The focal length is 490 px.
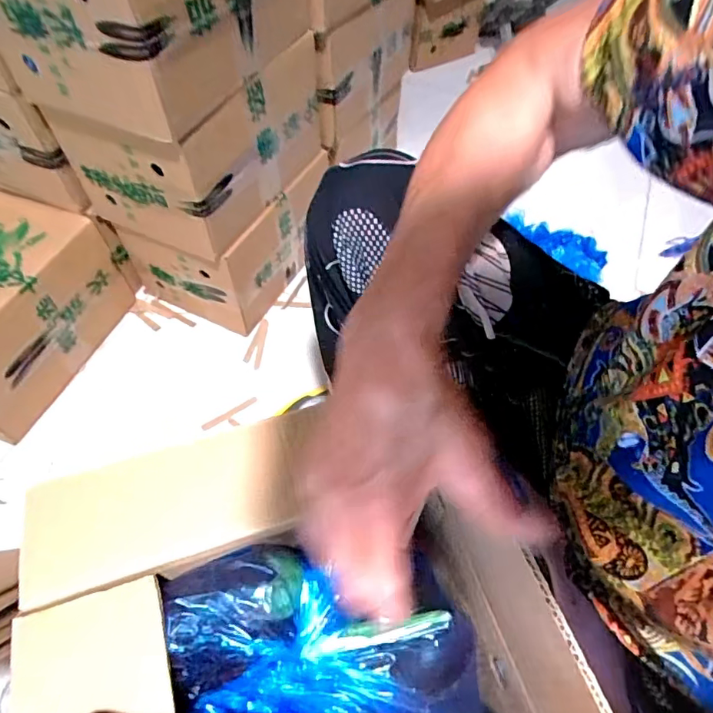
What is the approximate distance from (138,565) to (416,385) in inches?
9.55

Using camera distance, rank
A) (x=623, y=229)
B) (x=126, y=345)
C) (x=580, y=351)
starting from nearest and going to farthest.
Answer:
(x=580, y=351) → (x=126, y=345) → (x=623, y=229)

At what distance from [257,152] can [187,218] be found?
5.15 inches

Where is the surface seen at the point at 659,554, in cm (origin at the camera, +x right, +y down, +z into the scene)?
(17.9, 11.7, 29.1)

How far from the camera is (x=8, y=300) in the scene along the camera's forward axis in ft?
2.053

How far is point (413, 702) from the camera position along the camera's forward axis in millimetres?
313

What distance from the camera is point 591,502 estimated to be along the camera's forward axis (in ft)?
1.122

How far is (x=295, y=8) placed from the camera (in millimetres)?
614

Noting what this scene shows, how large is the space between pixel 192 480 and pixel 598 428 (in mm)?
295

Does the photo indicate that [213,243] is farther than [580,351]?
Yes

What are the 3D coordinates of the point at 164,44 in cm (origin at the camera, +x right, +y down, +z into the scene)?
(-17.6, -28.7, 45.4)

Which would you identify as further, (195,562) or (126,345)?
(126,345)

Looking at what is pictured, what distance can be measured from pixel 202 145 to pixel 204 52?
9.5cm

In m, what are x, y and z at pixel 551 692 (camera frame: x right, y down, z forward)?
(0.105, 0.181, 0.266)

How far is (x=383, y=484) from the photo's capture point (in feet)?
0.745

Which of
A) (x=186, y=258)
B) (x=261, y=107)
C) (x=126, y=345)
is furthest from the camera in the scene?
(x=126, y=345)

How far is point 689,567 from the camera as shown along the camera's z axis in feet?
0.893

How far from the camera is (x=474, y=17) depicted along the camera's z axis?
1.292m

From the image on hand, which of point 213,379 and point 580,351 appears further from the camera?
point 213,379

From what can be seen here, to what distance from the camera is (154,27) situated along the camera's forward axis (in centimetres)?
43.5

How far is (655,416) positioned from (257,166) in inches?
22.28

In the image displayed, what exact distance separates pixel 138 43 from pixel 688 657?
2.003 feet

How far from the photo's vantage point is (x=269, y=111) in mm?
635
